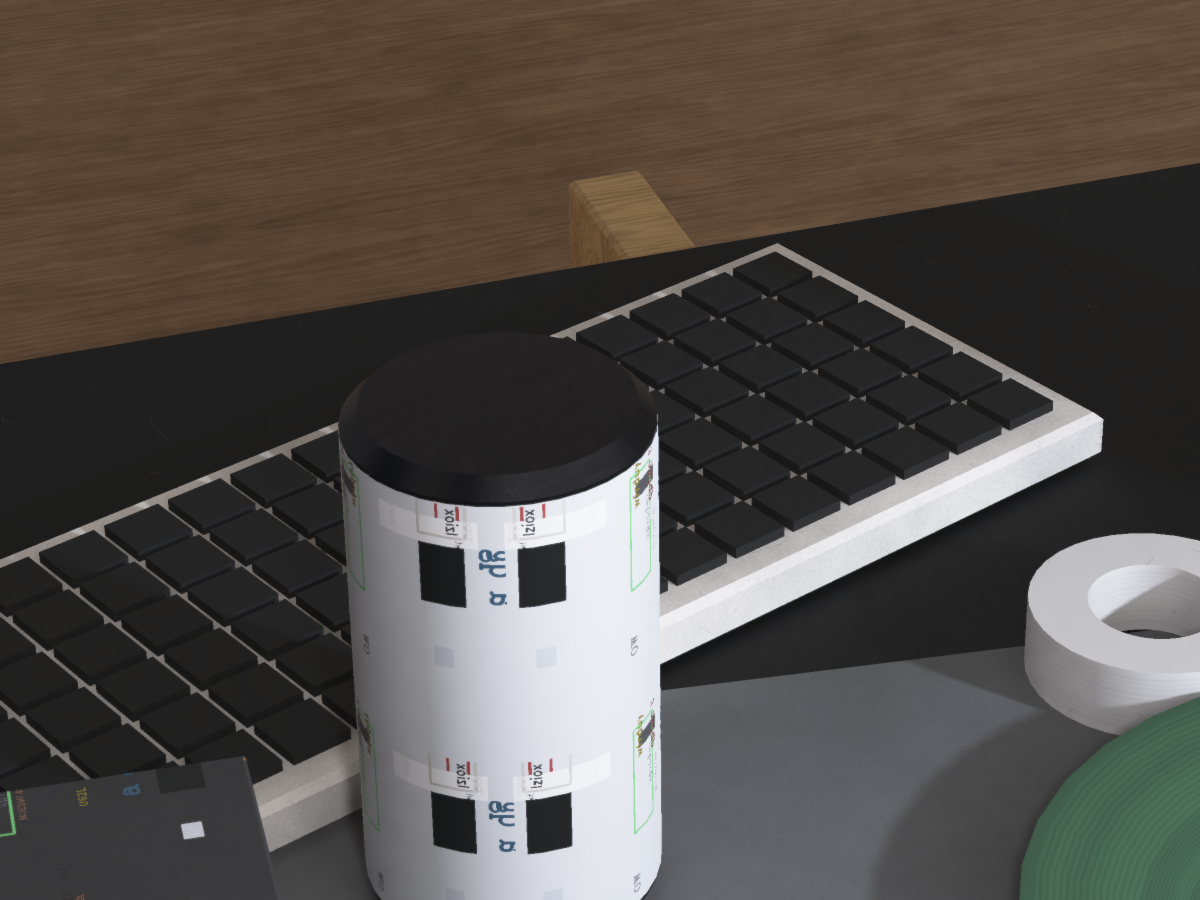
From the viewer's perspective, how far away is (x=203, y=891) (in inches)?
26.04

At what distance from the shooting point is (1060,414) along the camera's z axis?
2.998ft

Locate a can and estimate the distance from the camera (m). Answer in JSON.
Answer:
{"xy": [505, 621], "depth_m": 0.700}

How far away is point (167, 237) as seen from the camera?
3.00 m

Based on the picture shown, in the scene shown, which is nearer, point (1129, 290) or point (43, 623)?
point (43, 623)

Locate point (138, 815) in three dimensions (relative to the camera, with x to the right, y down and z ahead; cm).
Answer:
(-9.1, 7.2, 68.2)

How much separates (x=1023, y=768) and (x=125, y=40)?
104.60 inches

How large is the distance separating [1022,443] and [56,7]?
2645mm

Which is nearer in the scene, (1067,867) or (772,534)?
(1067,867)

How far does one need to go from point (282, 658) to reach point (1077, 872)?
19.6 centimetres

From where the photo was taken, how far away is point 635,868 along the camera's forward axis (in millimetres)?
751

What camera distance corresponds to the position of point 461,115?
10.510ft

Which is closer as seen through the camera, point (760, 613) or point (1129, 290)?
point (760, 613)

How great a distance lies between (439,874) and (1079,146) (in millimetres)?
2463

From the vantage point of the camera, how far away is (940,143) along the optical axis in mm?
3138

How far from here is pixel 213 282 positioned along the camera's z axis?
9.623 feet

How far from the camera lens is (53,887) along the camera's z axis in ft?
2.18

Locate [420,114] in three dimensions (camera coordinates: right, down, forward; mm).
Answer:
(-167, -311, 3207)
